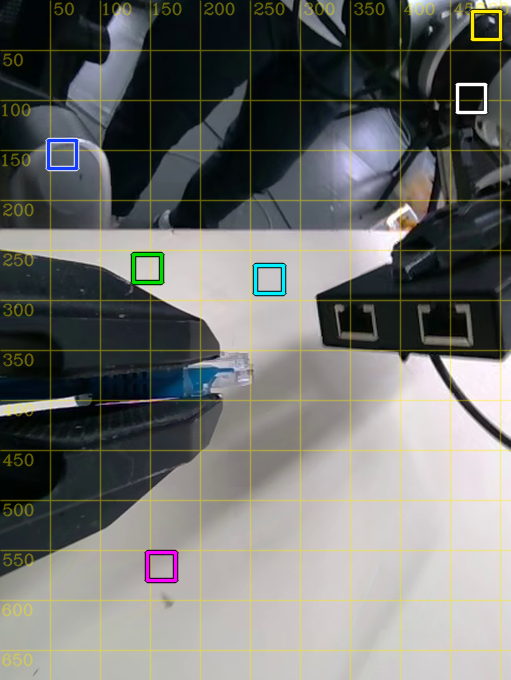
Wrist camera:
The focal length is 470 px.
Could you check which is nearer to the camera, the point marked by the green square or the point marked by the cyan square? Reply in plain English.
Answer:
Should be the point marked by the green square.
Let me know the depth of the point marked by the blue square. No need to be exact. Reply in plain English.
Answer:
About 0.35 m.
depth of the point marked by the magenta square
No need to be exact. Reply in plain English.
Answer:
Its depth is about 0.18 m.
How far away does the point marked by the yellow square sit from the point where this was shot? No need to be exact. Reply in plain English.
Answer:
It's 0.23 m away.
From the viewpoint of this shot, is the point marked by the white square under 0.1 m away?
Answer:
No.
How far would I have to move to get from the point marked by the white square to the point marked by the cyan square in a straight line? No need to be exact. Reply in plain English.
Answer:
About 0.14 m apart.
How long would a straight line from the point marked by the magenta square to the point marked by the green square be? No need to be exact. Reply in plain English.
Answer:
Somewhere around 0.13 m.
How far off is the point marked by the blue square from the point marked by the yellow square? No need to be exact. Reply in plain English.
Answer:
0.29 m
